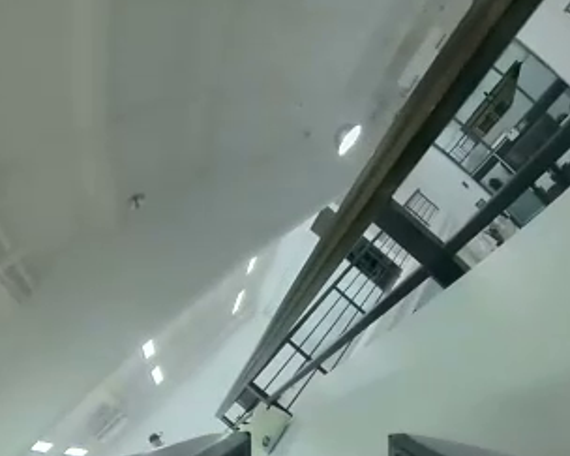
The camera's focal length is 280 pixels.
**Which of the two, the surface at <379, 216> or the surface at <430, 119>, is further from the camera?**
the surface at <379, 216>

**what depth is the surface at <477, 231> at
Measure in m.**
about 0.487 m

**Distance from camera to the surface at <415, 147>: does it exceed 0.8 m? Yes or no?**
no

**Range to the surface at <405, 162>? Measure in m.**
about 0.527 m

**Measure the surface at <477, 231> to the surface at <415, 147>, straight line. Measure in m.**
about 0.202 m

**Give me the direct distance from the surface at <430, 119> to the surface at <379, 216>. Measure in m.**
about 0.222 m

